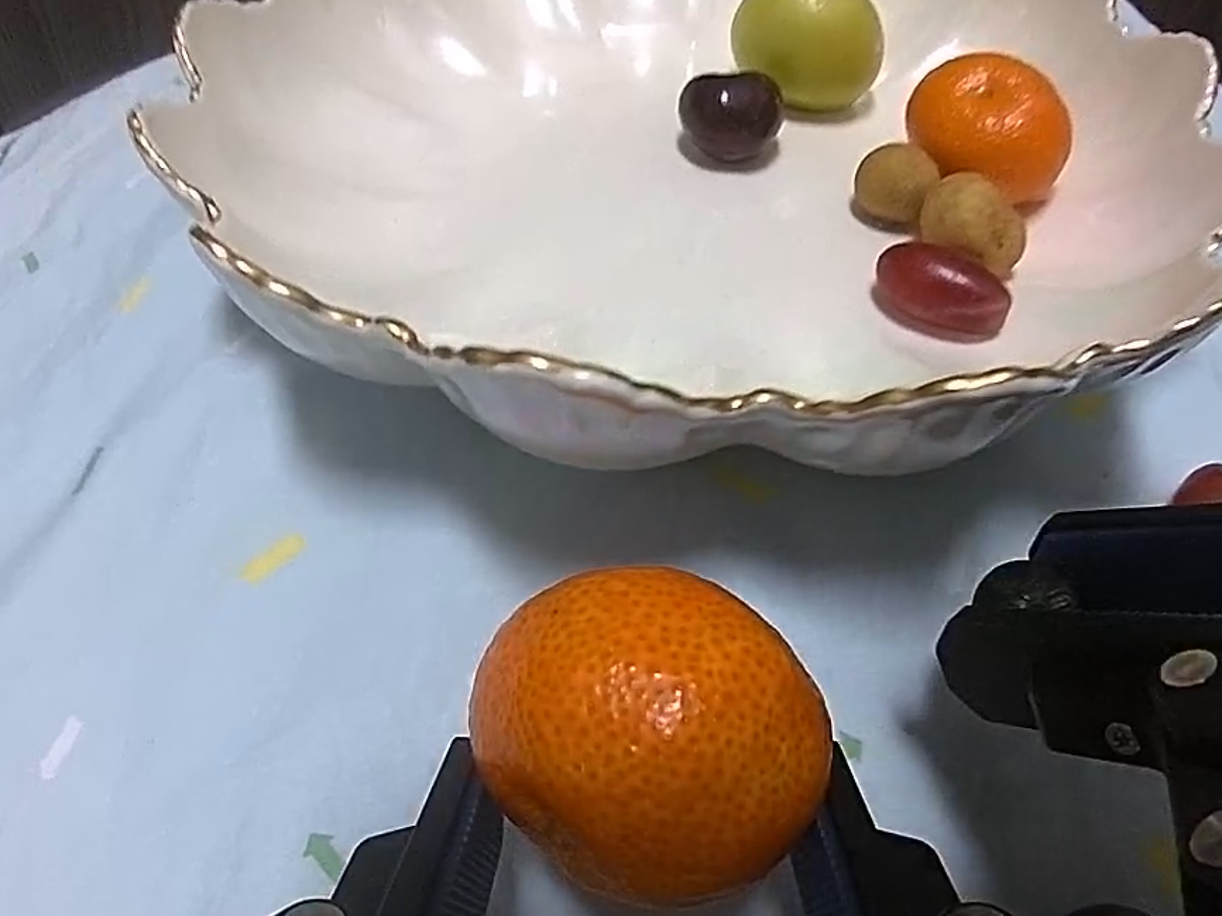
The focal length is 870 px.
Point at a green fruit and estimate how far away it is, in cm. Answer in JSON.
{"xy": [806, 26], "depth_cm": 22.1}
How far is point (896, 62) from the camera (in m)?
0.261
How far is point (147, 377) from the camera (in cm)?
19.7
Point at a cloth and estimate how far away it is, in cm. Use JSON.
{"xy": [140, 606], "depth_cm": 16.3}
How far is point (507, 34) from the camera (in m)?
0.257
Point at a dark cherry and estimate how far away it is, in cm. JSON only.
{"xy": [727, 115], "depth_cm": 21.7}
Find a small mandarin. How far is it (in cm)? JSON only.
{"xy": [649, 727], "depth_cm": 9.0}
